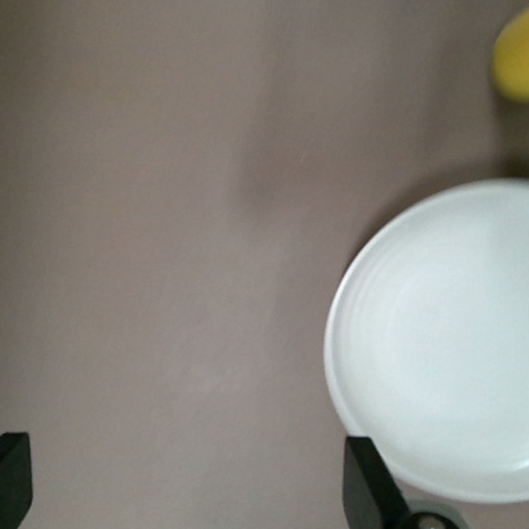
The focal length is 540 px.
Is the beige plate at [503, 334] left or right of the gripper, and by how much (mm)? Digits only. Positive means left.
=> -185
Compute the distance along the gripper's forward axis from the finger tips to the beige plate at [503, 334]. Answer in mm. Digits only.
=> 169
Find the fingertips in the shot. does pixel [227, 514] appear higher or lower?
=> lower
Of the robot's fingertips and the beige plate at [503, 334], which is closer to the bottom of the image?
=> the robot's fingertips
